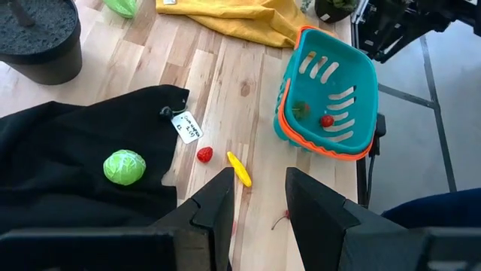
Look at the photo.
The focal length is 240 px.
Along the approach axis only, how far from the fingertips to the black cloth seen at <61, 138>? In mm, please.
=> 217mm
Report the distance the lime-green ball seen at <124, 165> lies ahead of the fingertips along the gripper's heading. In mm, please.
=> 191mm
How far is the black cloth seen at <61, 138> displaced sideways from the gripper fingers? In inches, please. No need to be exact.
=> 10in to the left
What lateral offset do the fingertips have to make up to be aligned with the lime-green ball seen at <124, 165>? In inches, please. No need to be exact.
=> 7in to the left
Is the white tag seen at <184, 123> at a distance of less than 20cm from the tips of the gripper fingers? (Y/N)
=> N
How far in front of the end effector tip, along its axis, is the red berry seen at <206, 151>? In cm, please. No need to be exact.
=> 26cm
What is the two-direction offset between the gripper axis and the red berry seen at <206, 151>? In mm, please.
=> 68mm to the left / 98mm down
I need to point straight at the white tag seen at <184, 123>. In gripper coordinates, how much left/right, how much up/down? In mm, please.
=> 108mm to the left / 61mm down
